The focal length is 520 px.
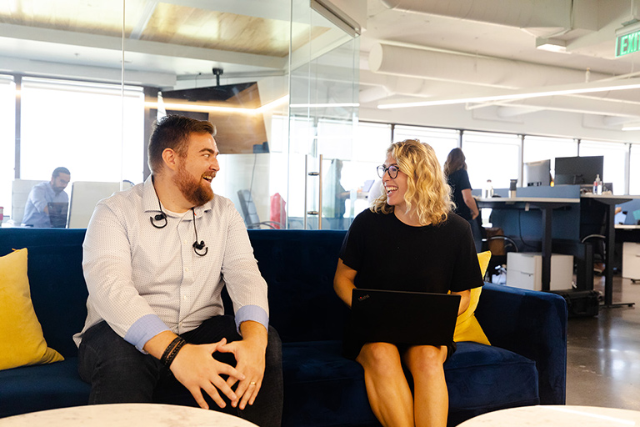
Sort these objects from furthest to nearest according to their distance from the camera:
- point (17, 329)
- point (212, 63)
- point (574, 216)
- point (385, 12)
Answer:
1. point (385, 12)
2. point (574, 216)
3. point (212, 63)
4. point (17, 329)

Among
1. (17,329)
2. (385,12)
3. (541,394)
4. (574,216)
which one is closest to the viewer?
(17,329)

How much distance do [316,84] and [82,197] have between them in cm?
220

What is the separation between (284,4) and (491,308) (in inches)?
132

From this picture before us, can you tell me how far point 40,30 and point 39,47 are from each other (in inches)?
4.4

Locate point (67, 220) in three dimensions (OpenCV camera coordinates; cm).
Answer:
(-182, 5, 375)

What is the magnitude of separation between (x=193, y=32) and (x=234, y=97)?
2.11 feet

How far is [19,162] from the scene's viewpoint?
3.55m

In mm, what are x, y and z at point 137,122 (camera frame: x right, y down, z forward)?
(-1358, -681, 3885)

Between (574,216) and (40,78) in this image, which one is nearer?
(40,78)

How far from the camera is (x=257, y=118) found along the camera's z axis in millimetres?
4809

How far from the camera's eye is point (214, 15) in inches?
176

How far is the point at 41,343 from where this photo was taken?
168 centimetres

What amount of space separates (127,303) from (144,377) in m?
0.21

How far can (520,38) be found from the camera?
759 centimetres

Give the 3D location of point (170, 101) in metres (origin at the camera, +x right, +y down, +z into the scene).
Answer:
(-1.22, -0.91, 4.25)

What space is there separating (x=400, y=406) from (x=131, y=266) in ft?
3.08

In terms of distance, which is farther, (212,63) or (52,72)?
(212,63)

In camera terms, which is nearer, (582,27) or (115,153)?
(115,153)

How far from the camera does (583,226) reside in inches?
254

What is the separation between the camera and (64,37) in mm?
3641

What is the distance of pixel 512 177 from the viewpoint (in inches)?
482

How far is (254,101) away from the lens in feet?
15.7
